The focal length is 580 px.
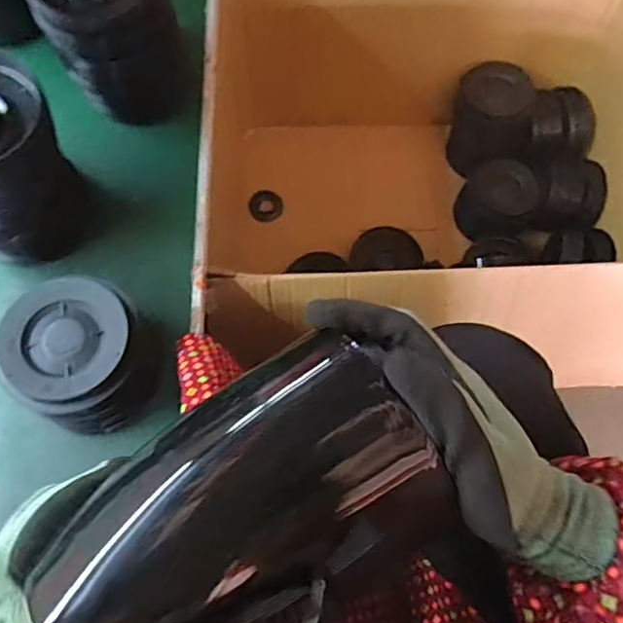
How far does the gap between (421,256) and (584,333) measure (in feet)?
1.122

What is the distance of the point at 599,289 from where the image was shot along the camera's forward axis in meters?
0.678

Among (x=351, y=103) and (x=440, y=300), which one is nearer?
(x=440, y=300)

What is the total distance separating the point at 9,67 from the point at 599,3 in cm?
81.2

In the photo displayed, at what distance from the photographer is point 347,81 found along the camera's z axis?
1.039 meters

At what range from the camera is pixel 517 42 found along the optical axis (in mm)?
1009

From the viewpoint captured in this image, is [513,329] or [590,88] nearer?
[513,329]

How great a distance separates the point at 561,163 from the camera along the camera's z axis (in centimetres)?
97.5

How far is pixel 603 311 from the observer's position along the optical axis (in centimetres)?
69.5

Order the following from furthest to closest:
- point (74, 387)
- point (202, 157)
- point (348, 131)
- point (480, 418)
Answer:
point (348, 131) > point (202, 157) > point (74, 387) > point (480, 418)

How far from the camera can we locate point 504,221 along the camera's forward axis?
3.275 ft

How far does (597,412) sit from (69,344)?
1.196m

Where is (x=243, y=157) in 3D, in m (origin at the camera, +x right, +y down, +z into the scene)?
(-0.119, -0.268, 1.044)

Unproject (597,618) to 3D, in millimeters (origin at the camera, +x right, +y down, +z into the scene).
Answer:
(138, 149, 268)

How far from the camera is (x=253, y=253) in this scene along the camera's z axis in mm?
1050

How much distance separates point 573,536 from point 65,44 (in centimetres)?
60.4

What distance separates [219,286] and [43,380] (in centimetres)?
23.3

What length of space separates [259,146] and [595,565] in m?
0.915

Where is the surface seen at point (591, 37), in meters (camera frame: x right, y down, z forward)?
(0.430, -0.417, 0.921)

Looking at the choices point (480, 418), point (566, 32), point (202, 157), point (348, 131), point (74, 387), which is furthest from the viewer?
point (348, 131)

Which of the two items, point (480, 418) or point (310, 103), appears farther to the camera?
point (310, 103)

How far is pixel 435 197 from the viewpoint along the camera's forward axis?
3.468 feet

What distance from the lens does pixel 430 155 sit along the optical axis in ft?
3.514
